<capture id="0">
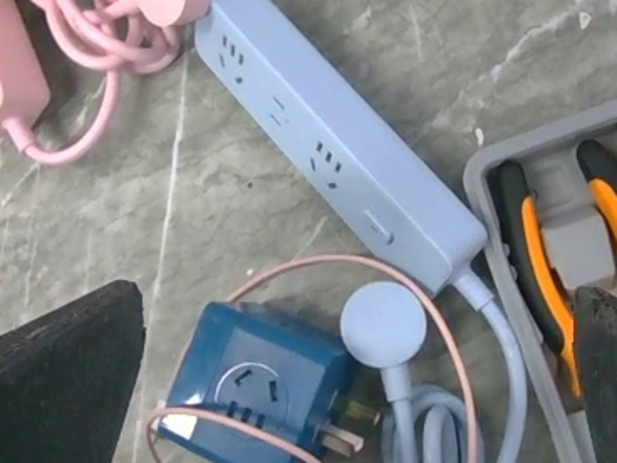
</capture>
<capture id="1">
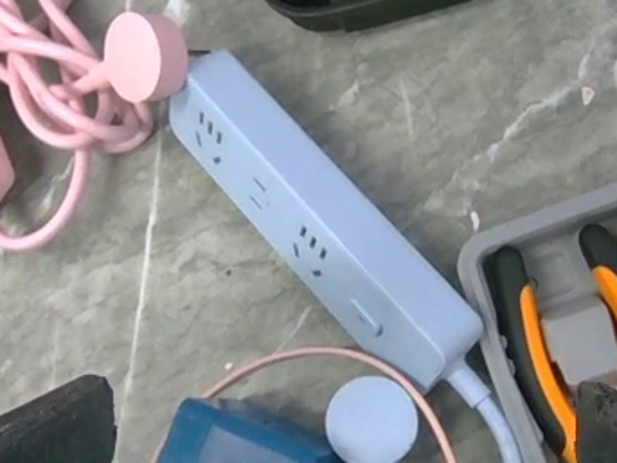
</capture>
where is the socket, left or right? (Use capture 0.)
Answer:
Right
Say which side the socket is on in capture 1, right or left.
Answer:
Right
